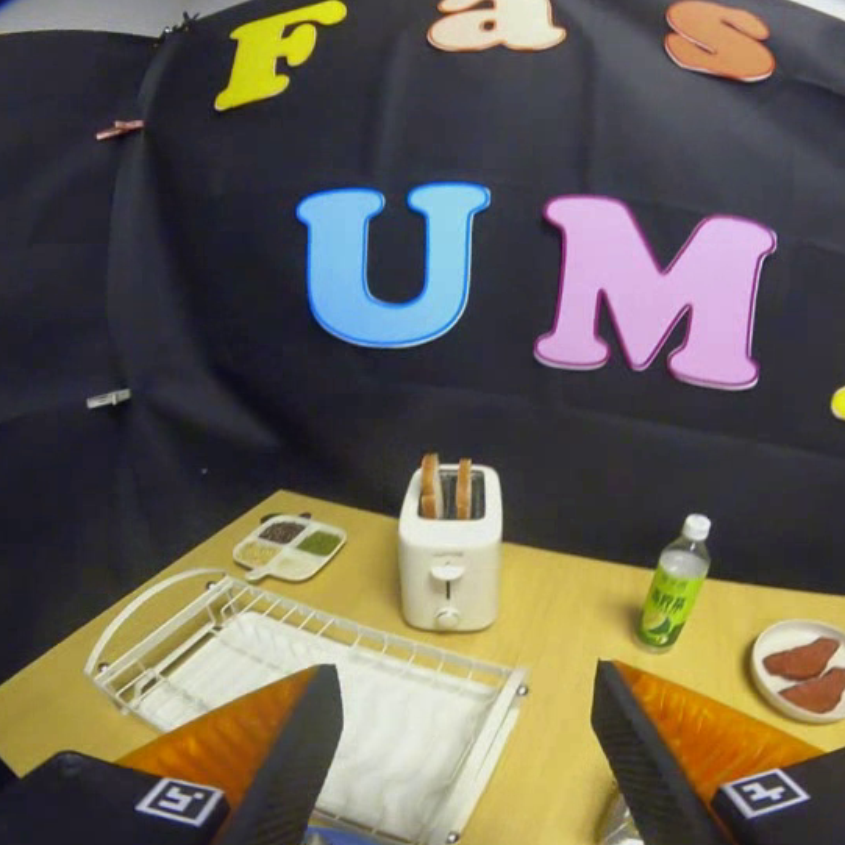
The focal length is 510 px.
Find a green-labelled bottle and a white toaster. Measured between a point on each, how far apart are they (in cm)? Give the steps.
Green-labelled bottle: at (683, 559), depth ~ 54.1 cm
White toaster: at (447, 552), depth ~ 55.9 cm
Offset in the image plane ~ 26.8 cm
Depth offset = 55.9 - 54.1 = 1.8 cm
Total distance = sqrt(offset in the image plane**2 + depth offset**2) = sqrt(26.8**2 + 1.8**2) = 26.9 cm
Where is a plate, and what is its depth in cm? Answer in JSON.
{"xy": [787, 633], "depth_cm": 58.3}
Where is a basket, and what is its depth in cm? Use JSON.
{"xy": [427, 700], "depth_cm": 49.3}
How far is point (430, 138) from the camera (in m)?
0.63
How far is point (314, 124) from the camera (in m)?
0.65
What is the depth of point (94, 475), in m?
0.81
